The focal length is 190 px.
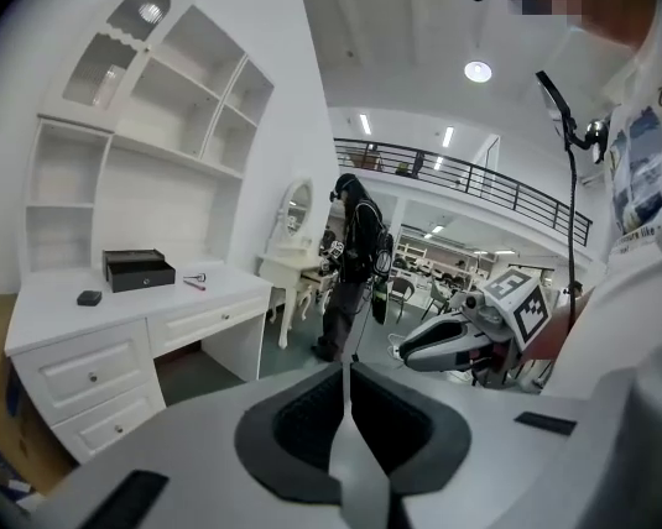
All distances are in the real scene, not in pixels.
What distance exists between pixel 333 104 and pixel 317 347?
5.735m

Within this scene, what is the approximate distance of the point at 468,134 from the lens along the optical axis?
12.514 ft

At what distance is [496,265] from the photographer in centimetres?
430.6

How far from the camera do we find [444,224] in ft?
14.945

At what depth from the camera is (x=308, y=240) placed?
2.269 meters

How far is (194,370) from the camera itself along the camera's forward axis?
105.6cm

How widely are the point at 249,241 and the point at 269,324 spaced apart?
0.944 metres

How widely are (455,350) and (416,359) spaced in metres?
0.048

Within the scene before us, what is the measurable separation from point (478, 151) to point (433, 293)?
4.539 m

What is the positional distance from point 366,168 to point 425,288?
3263 mm

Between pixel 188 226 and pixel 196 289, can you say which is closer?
pixel 196 289

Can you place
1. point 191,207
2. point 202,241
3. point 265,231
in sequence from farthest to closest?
point 265,231, point 202,241, point 191,207

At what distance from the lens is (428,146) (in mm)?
4076

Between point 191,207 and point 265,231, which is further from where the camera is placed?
point 265,231

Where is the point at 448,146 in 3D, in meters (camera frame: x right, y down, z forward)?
(3.182, -3.353, 4.145)

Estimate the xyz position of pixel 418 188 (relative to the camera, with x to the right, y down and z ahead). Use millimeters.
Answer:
(2017, -1807, 3927)

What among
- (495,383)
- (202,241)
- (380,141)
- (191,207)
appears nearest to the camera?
(495,383)

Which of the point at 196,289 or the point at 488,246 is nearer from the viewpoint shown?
the point at 196,289

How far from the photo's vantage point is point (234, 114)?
2.584 ft

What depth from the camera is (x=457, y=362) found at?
6.95 inches

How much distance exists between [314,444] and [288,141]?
6.358 ft

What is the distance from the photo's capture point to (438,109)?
3.575m

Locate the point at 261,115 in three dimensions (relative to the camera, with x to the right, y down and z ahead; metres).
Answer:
(-0.421, -0.875, 0.919)
